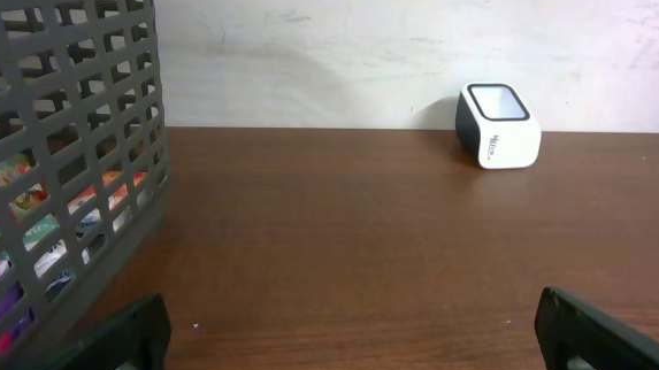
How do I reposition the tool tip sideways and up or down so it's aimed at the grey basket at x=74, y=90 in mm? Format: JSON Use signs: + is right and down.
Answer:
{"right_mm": -170, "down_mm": -22}
